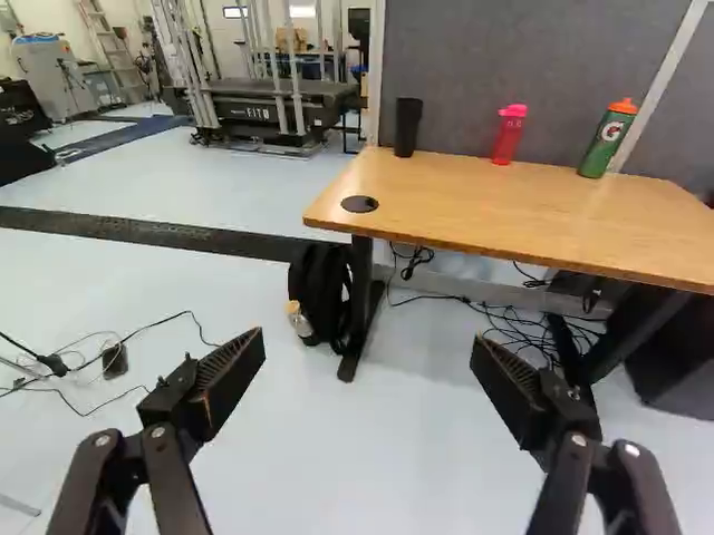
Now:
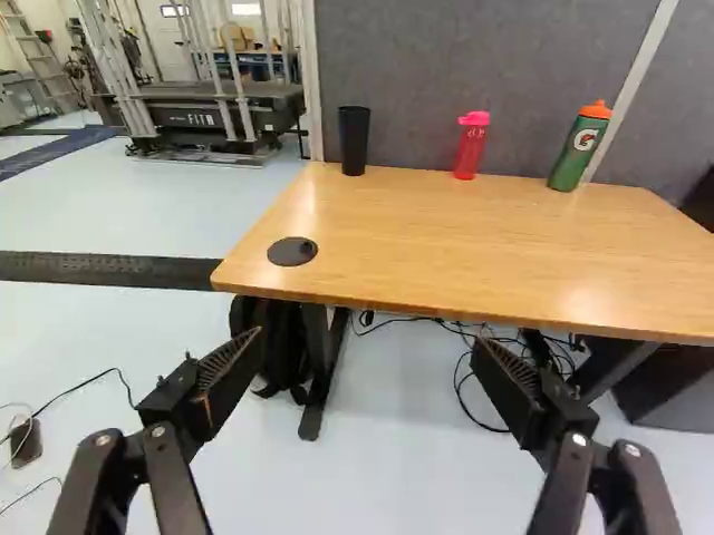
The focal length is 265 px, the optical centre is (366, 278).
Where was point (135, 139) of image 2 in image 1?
[200, 129]
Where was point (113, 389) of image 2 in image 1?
[187, 327]
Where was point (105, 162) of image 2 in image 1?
[171, 148]
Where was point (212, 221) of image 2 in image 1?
[265, 202]
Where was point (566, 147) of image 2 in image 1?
[595, 138]
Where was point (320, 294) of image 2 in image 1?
[382, 230]
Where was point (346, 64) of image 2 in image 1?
[406, 63]
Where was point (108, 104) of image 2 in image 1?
[178, 96]
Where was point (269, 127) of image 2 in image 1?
[318, 123]
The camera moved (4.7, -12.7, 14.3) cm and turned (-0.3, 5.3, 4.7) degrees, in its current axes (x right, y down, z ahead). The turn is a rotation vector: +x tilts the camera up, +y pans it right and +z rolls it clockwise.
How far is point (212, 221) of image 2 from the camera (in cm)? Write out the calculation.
In image 1: (265, 202)
Lens distortion: small
Without the rotation = (265, 202) rotated by (0.3, -5.3, -4.7) degrees = (229, 207)
Parallax in x = 229 - 212 = 17 px
Pixels from centre = 229 - 366 = -137 px
Depth = (focal length * move right - pixels from centre * move ahead) / parallax = (265 * 4.7 - (-137) * 14.3) / 17 = (1245.5 - (-1959.1)) / 17 = 3204.6 / 17 = 188.5 cm
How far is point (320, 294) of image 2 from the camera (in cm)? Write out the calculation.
In image 1: (382, 230)
Lens distortion: small
Without the rotation = (382, 230) rotated by (0.3, -5.3, -4.7) degrees = (353, 228)
Parallax in y = 228 - 294 = -66 px
Pixels from centre = 228 - 278 = -50 px
Depth = (focal length * move down - pixels from centre * move ahead) / parallax = (265 * (-12.7) - (-50) * 14.3) / (-66) = (-3365.5 - (-715)) / (-66) = -2650.5 / (-66) = 40.2 cm
